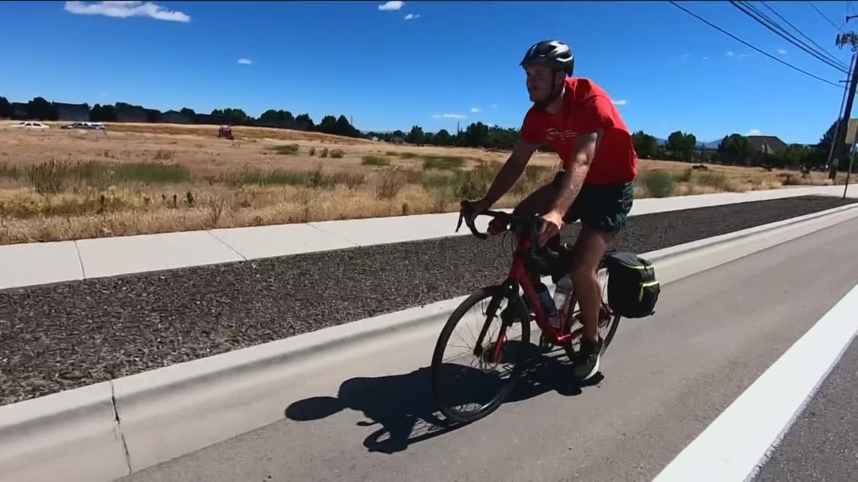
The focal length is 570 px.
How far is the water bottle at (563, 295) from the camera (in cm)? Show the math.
Endpoints: (567, 273), (560, 311)
Physical span ≈ 25.6 cm
Span in the image = √((567 - 560)² + (311 - 273)²) = 39 px
Distance from the camera = focal length × physical span / span in the image = 570 × 25.6 / 39 = 374.2 cm
